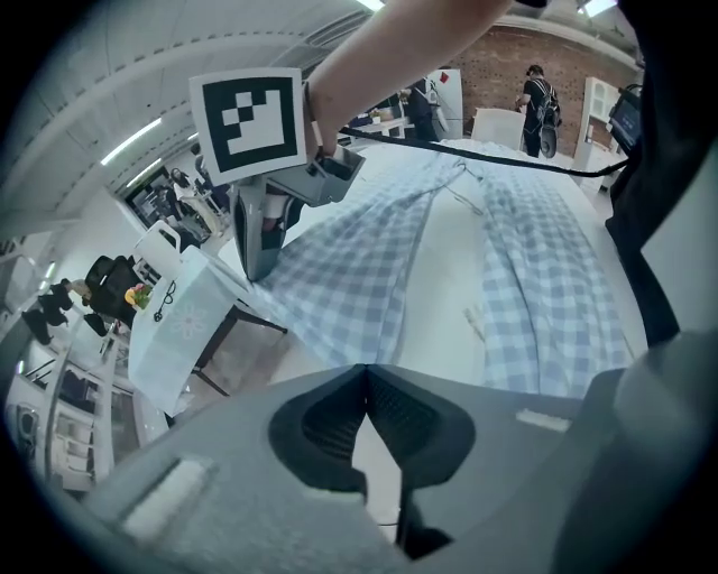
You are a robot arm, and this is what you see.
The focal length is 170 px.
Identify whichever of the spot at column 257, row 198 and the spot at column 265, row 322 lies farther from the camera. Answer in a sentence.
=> Seen from the camera, of the spot at column 257, row 198 and the spot at column 265, row 322 the further one is the spot at column 265, row 322.
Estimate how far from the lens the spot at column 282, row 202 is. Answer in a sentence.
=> The z-distance from the camera to the spot at column 282, row 202 is 12.9 centimeters.
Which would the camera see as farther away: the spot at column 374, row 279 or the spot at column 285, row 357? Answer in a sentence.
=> In terms of distance to the camera, between the spot at column 374, row 279 and the spot at column 285, row 357 the larger belongs to the spot at column 285, row 357.
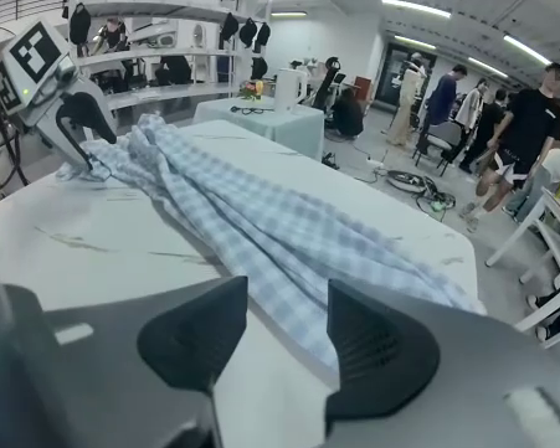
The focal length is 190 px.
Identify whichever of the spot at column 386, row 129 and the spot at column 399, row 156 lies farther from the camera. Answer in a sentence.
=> Seen from the camera, of the spot at column 386, row 129 and the spot at column 399, row 156 the further one is the spot at column 386, row 129.
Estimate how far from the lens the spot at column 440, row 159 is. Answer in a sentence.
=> The z-distance from the camera to the spot at column 440, row 159 is 258.4 centimeters.
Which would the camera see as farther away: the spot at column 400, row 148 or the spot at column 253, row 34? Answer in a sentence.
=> In terms of distance to the camera, between the spot at column 400, row 148 and the spot at column 253, row 34 the larger belongs to the spot at column 400, row 148.
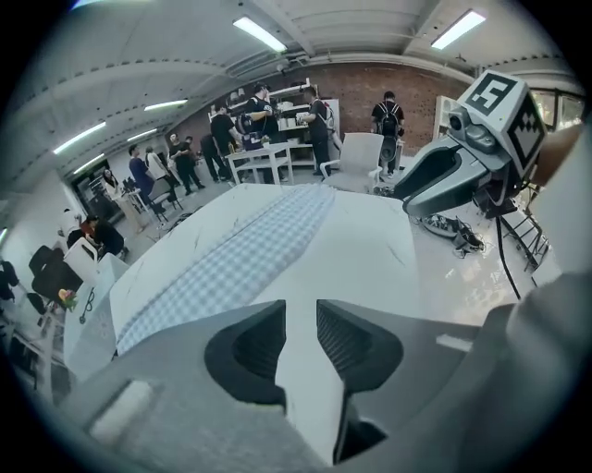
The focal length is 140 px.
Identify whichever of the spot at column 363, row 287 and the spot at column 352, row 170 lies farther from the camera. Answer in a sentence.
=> Seen from the camera, of the spot at column 363, row 287 and the spot at column 352, row 170 the further one is the spot at column 352, row 170.
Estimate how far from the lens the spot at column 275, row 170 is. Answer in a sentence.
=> The z-distance from the camera to the spot at column 275, row 170 is 165.8 centimeters.
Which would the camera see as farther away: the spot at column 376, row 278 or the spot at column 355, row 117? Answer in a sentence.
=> In terms of distance to the camera, between the spot at column 376, row 278 and the spot at column 355, row 117 the larger belongs to the spot at column 355, row 117.
